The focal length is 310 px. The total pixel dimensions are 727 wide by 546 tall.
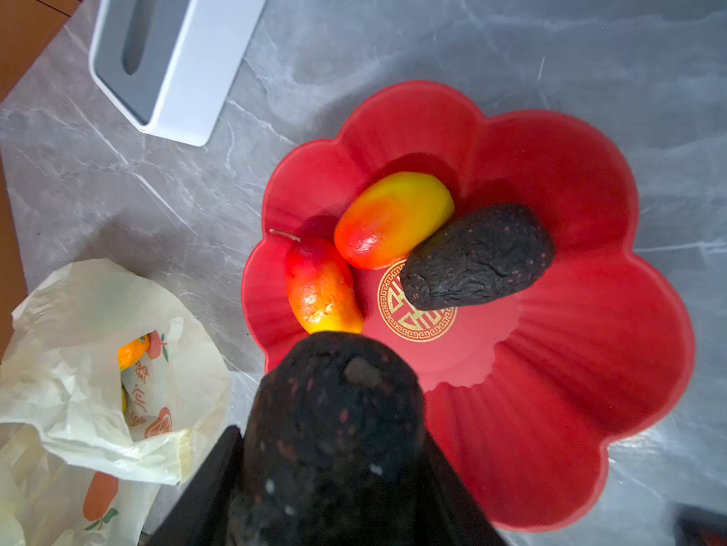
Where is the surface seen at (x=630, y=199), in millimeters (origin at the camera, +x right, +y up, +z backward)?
(117, 31, -148)

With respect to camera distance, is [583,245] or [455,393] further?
[455,393]

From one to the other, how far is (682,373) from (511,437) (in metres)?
0.091

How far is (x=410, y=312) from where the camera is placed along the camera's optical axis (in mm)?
241

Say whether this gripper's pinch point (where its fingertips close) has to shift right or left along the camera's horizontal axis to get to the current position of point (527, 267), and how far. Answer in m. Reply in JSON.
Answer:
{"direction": "right", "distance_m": 0.093}

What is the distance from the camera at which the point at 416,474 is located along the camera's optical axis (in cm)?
7.2

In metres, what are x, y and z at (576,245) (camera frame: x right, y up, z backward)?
(0.111, 0.014, -0.174)

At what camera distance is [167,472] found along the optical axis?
0.204 metres

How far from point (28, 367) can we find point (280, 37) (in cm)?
34.2

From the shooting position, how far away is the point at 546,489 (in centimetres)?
18.2

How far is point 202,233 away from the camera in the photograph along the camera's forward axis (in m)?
0.320

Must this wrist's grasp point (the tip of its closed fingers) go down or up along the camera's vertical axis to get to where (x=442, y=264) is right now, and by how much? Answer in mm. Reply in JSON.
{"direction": "up", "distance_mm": 53}

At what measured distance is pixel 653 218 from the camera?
0.612ft

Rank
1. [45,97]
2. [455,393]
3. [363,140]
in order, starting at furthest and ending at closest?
1. [45,97]
2. [455,393]
3. [363,140]

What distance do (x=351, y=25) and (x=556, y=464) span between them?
0.305m

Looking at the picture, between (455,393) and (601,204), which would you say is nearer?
(601,204)

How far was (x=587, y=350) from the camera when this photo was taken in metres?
0.183

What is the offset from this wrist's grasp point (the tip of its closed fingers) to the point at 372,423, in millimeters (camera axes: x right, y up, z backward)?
(13, 19, 30)

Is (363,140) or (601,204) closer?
(601,204)

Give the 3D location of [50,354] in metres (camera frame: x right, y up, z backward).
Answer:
(-0.253, -0.062, -0.222)

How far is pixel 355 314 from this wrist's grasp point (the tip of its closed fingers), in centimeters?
14.0

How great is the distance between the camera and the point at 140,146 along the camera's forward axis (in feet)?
1.131

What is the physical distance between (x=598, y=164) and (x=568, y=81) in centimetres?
7.4

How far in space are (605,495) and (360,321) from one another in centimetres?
18.2

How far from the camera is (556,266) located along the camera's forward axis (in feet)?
0.620

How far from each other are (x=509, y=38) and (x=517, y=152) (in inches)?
3.24

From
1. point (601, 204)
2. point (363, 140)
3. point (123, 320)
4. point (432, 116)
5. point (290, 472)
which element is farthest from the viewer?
point (123, 320)
